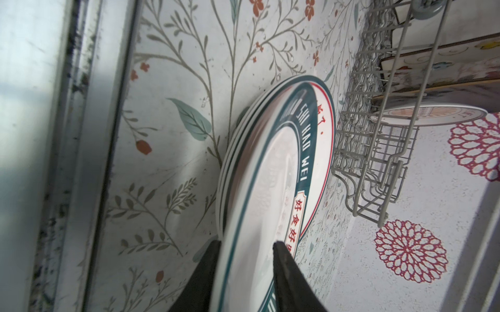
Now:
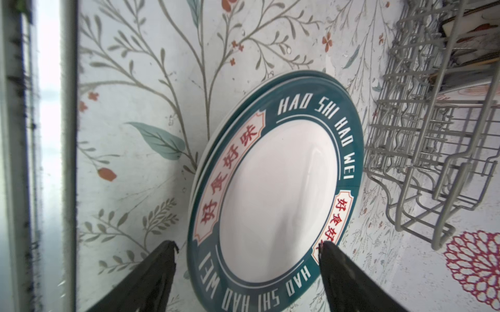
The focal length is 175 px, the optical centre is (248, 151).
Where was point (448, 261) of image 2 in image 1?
[377, 246]
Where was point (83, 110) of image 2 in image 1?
[133, 79]
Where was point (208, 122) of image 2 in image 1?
[231, 109]
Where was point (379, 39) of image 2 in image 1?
[345, 63]
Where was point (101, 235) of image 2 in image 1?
[128, 211]
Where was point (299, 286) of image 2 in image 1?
hidden
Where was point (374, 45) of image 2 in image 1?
[342, 67]
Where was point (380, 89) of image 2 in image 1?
[343, 103]
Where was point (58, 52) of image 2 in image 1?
[121, 18]
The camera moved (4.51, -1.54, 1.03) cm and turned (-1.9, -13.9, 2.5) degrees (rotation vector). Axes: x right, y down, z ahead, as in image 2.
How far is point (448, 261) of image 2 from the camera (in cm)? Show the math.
Same point in image 1: (377, 246)
Lens distortion: small, but non-square pixels can throw off triangulation
Depth: about 48.1 cm
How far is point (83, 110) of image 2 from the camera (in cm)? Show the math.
Same point in image 1: (133, 79)
Lens distortion: small
With the camera's turn undone = (133, 79) rotated by (1.9, 13.9, -2.5) degrees = (183, 85)
Shift in x = 183 - 83 = 100 px
Pixels from centre = 183 - 248 = -65 px
Depth = (focal length * move right - pixels from centre * move ahead) / shift = (175 * 4.51 - (-65) * 1.03) / 100 = (789.25 - (-66.95)) / 100 = 856.2 / 100 = 8.6 cm
